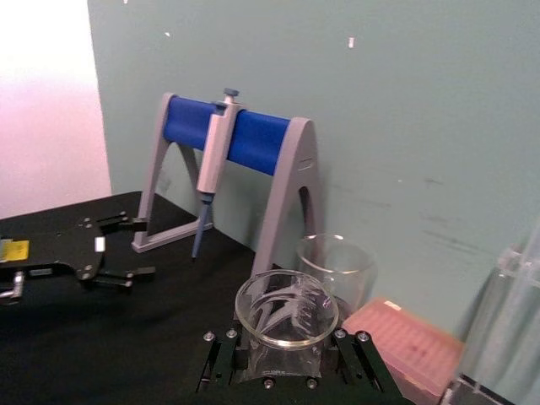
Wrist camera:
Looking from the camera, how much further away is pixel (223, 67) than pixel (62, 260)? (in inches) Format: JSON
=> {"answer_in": 9.0}
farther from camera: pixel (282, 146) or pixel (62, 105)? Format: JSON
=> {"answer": "pixel (62, 105)"}
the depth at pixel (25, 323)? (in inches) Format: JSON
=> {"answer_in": 16.5}
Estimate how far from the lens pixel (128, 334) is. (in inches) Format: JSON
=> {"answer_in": 16.3}
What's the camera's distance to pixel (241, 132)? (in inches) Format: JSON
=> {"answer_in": 17.0}
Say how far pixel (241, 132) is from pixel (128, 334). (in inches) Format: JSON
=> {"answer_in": 11.6}
